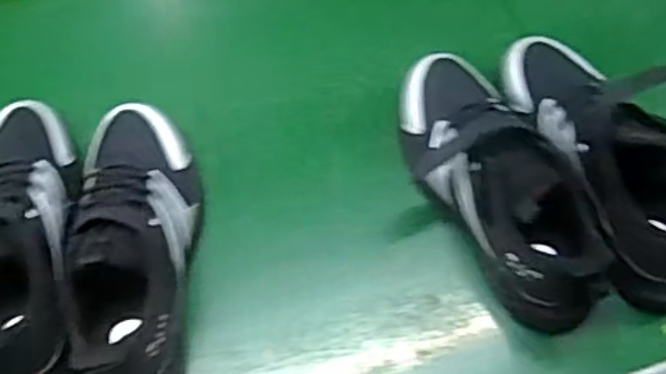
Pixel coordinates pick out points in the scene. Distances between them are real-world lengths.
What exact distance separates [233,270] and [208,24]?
27.7 centimetres

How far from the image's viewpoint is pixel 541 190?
1.980ft

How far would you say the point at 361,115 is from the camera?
0.768 m

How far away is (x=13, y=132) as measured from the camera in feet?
2.274

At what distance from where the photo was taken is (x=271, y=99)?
2.537 feet

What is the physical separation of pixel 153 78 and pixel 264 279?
242 mm

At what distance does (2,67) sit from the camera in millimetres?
787

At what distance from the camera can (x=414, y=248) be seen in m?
0.696

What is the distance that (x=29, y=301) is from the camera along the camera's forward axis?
1.943 feet

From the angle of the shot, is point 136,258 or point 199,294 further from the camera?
point 199,294

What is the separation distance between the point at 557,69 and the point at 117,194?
402mm

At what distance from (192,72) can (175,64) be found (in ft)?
0.067

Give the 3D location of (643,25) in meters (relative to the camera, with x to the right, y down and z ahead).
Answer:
(0.325, -0.169, 0.821)

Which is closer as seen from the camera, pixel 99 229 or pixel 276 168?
pixel 99 229

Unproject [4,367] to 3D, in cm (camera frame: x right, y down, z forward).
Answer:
(-24.5, 13.5, 58.3)

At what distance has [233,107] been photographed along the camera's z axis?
76.0 centimetres

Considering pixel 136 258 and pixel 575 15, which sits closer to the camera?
pixel 136 258

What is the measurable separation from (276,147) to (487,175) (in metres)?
0.211

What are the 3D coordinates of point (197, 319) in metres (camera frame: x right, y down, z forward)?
(-0.117, 0.114, 0.676)

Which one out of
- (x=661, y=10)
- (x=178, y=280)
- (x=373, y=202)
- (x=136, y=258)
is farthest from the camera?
(x=661, y=10)

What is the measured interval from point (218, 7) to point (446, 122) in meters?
0.287

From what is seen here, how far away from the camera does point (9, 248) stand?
1.935ft

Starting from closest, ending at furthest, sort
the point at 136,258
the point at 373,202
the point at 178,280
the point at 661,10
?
the point at 136,258 < the point at 178,280 < the point at 373,202 < the point at 661,10
